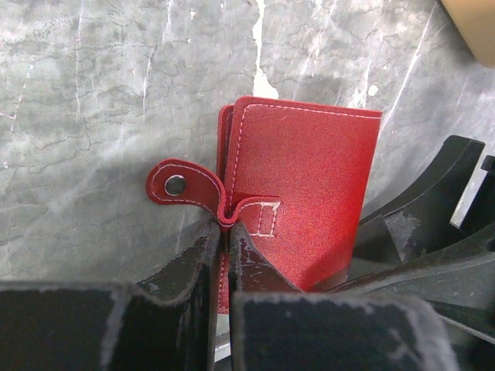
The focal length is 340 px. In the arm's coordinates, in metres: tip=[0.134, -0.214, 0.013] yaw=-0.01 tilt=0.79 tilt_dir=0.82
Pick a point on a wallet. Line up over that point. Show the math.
Wallet: at (285, 185)
Spot straight below the gripper: (212, 216)
Error right in the image: about 0.024 m
Error up in the image: about 0.017 m
Image right, in the arm's axes = (cos(yaw), sin(yaw)) = (cos(-0.01), sin(-0.01)) = (1.000, -0.010)
Image up, in the arm's axes = (-sin(yaw), cos(yaw)) = (0.010, 1.000)
Move = error right * image right + error up * image up = 0.024 * (1.000, -0.010) + 0.017 * (0.010, 1.000) = (0.024, 0.017) m
Goal = tip + move = (0.134, -0.214) + (0.024, 0.017) = (0.158, -0.197) m
Length of the move = sqrt(0.024^2 + 0.017^2) = 0.029 m
Lined up before moving (within 0.02 m)? 0.029 >= 0.02, so no
